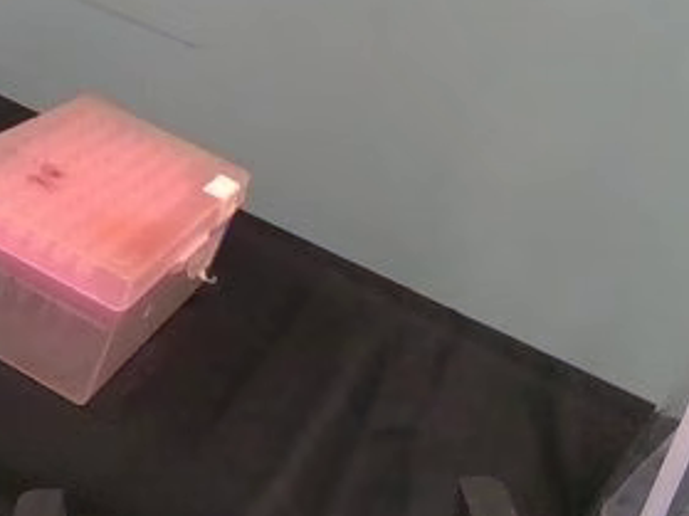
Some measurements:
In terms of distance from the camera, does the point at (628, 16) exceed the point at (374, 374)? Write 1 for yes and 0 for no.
1
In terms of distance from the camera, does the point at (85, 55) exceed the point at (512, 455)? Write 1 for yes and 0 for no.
1
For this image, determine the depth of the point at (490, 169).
74.6 cm
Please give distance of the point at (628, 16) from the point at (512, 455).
39.0 cm
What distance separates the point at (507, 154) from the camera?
73.9 cm
